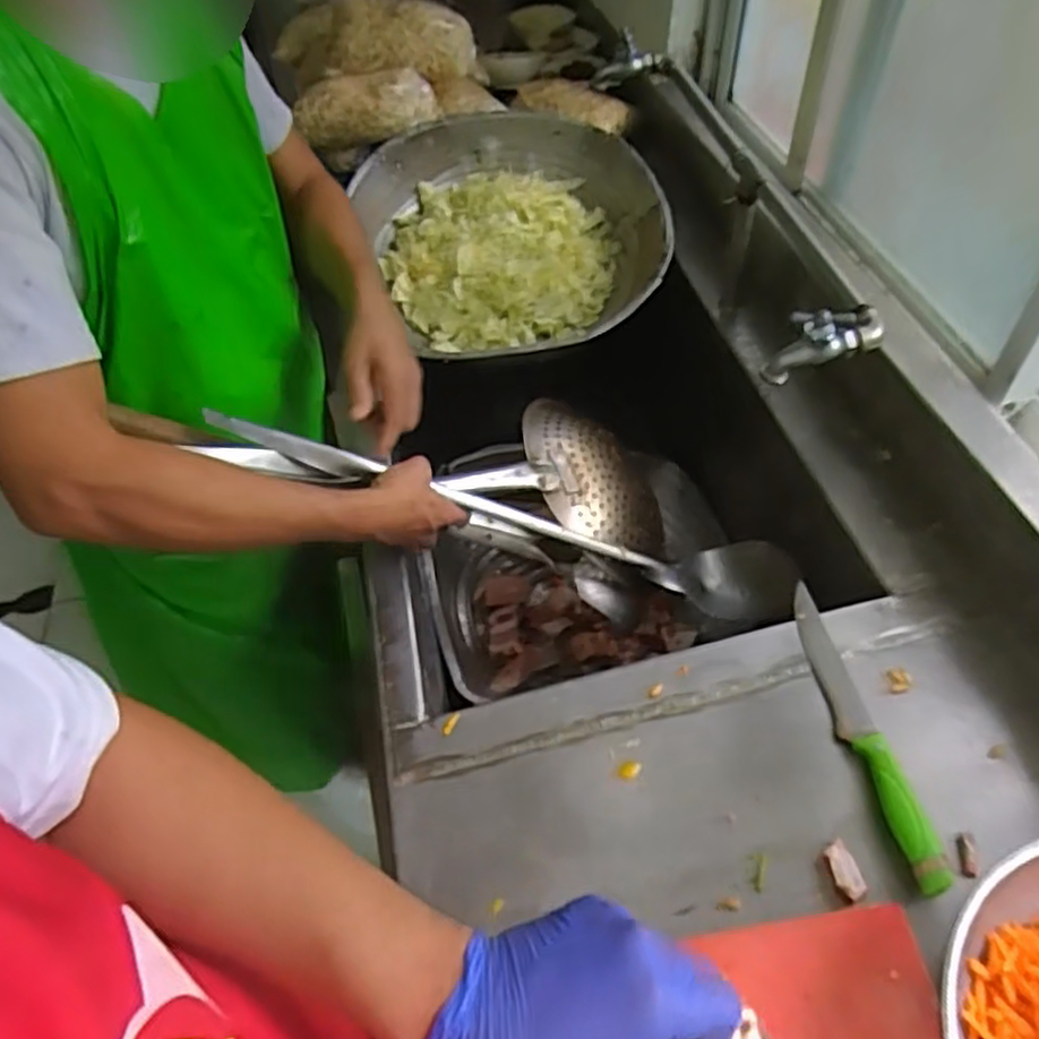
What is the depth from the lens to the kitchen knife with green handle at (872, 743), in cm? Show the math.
Edges: (794, 609), (944, 893)
True size across the view ≈ 27.4 cm
Size in pixels = √((944 - 794)² + (893 - 609)²) = 321 px
Focal length ≈ 800 px
Distance from the camera = focal length · true size / size in pixels = 800 · 27.4 / 321 = 68.3 cm
